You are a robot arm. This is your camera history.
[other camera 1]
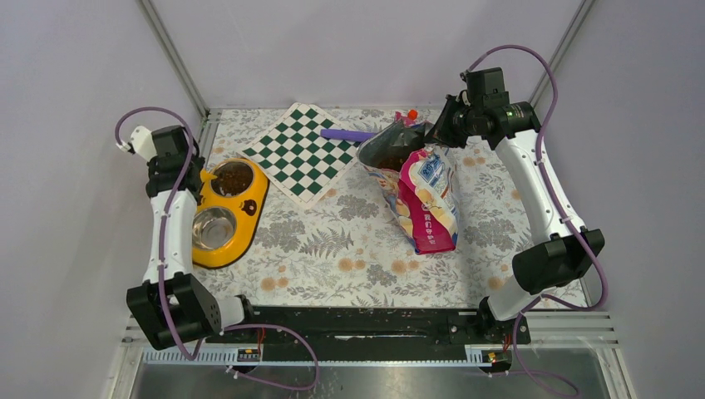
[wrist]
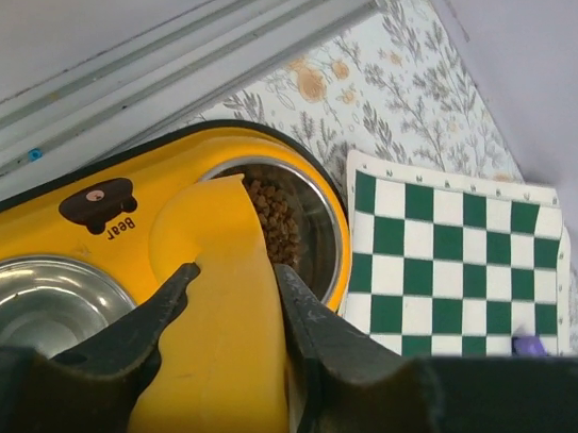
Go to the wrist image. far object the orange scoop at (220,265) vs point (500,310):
point (500,310)
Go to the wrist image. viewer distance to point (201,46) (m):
0.409
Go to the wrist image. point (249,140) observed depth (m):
0.359
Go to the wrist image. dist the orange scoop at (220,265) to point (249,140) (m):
0.234
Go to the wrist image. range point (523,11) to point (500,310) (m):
0.303
